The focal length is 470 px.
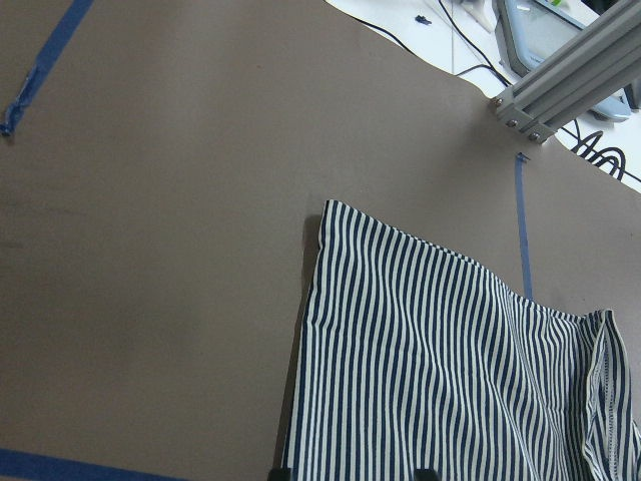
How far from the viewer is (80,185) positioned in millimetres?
256

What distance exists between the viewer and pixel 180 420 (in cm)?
23.5

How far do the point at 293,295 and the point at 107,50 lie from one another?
19.6cm

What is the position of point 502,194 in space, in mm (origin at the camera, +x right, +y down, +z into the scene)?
(172, -46, 443)

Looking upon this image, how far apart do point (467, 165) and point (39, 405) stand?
0.375 metres

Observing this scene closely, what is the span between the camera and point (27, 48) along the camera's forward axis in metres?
0.272

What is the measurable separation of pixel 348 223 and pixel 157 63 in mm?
168

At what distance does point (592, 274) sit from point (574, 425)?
0.524 ft

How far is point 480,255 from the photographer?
0.398 m

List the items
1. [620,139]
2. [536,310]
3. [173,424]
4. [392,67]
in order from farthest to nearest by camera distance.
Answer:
[620,139]
[392,67]
[536,310]
[173,424]

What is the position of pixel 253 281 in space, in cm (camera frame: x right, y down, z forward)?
(-4.1, 2.3, 28.5)

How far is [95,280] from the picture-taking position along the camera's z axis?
0.241 m

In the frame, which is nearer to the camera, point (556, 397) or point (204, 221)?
point (204, 221)

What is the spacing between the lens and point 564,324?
1.343 ft

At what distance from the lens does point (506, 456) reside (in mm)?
315

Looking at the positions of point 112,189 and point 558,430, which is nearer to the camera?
point 112,189

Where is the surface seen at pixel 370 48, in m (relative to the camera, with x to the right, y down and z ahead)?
(0.045, -0.180, 0.432)

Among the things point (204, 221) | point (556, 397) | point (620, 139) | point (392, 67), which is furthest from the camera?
point (620, 139)

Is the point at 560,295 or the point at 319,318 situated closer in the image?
the point at 319,318

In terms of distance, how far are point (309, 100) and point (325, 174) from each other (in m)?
0.067

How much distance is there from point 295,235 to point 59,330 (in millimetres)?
148

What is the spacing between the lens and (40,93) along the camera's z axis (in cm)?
26.5

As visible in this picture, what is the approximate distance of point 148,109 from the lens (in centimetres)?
29.5
